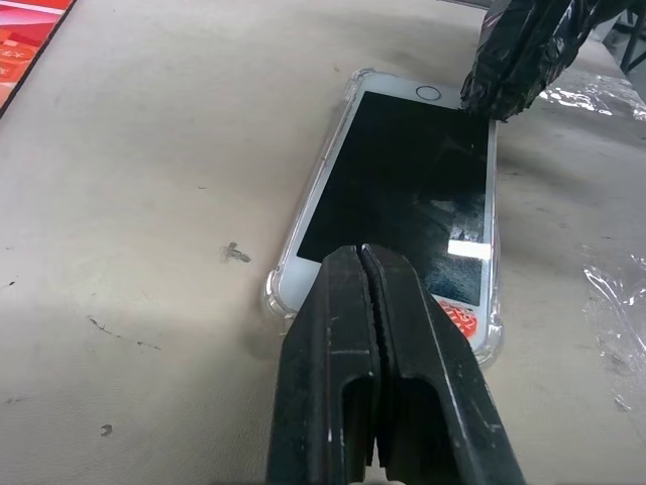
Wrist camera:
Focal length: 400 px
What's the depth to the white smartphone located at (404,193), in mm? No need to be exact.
132 mm
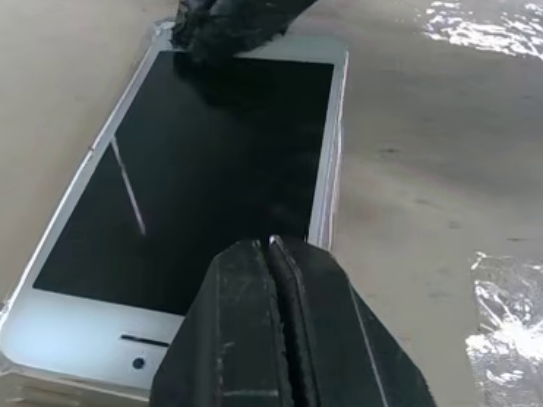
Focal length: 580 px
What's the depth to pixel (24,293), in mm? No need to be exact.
104 mm
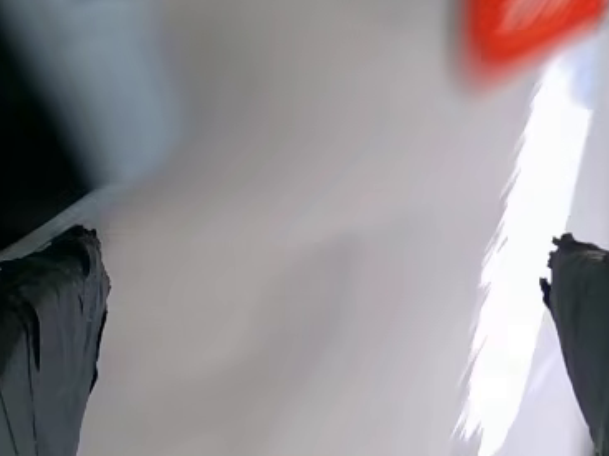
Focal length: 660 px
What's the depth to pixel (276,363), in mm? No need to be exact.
148 mm
